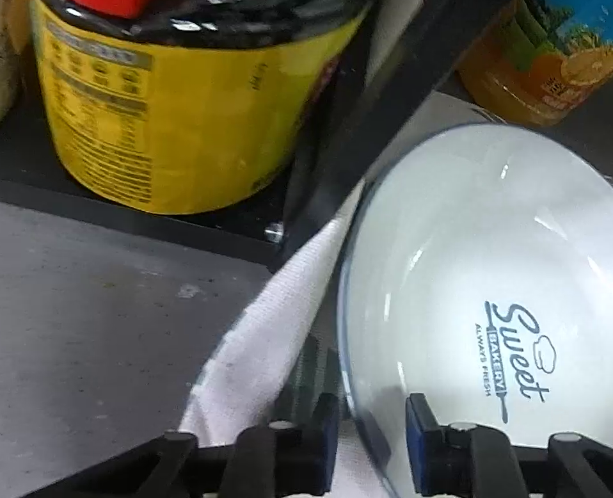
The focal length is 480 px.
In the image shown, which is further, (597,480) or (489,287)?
(489,287)

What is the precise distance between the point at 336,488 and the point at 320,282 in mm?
76

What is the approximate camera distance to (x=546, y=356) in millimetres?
195

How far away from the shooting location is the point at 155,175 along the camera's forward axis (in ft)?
0.432

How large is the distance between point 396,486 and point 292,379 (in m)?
0.055

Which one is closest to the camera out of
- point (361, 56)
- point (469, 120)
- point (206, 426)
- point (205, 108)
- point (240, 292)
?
point (205, 108)

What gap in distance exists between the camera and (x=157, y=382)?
0.159 m

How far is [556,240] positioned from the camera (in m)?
0.215

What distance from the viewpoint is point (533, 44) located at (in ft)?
0.687

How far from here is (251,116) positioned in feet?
0.380

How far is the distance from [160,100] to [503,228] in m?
0.164

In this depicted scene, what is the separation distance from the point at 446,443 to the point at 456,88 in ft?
0.702

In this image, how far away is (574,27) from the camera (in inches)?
7.39

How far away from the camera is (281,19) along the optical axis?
0.305ft

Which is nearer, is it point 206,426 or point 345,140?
point 345,140

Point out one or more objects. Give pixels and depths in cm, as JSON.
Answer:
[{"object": "black rack", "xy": [380, 76], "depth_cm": 9.5}, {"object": "yellow-labelled dark sauce jug", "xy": [175, 76], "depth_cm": 9.8}]

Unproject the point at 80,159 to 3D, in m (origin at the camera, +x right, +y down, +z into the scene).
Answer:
(-0.072, -0.029, 0.137)

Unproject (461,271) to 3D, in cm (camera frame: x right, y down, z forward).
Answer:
(6.6, 0.9, 19.6)
